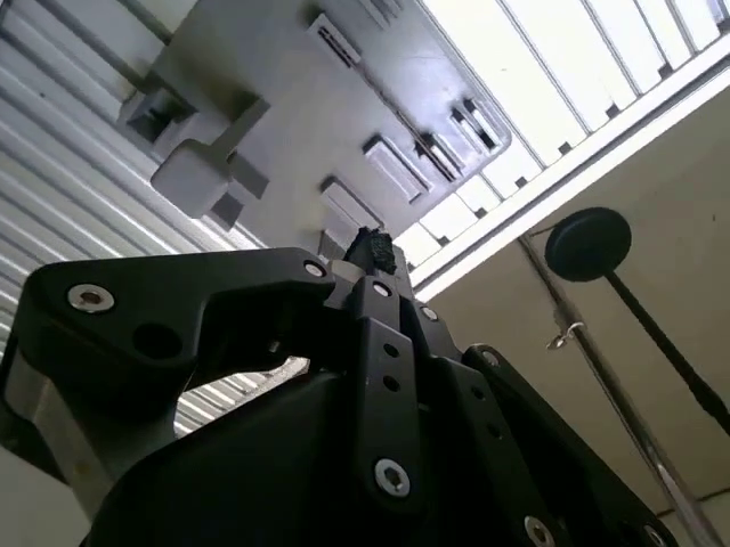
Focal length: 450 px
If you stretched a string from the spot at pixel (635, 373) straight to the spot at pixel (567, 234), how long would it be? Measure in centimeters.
70 cm
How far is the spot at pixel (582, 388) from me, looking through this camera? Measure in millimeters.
1635 mm
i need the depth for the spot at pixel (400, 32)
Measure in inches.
12 in
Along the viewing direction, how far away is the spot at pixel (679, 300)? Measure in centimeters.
137 cm
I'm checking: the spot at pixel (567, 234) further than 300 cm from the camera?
no
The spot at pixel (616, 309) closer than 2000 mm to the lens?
yes
